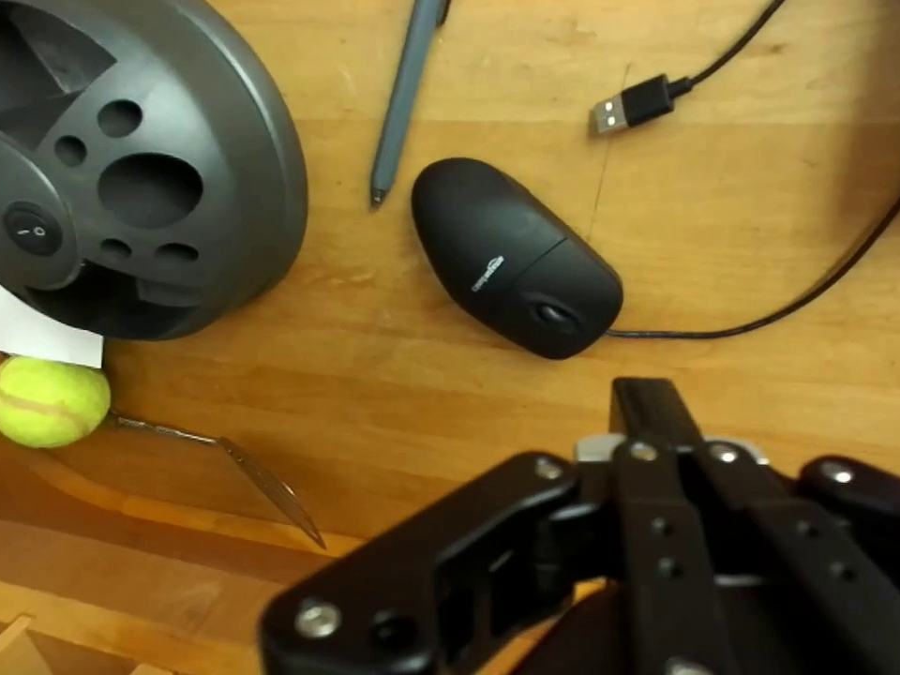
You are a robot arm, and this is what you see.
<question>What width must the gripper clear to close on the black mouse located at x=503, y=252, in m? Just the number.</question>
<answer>0.058</answer>
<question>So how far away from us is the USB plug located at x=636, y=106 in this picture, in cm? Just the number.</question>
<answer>25.9</answer>
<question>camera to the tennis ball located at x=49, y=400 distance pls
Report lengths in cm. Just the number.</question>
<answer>40.8</answer>
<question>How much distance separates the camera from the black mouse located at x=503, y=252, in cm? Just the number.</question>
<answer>28.7</answer>
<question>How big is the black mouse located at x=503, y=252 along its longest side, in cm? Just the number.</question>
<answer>10.5</answer>
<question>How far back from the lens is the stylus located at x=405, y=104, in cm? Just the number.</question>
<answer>28.9</answer>
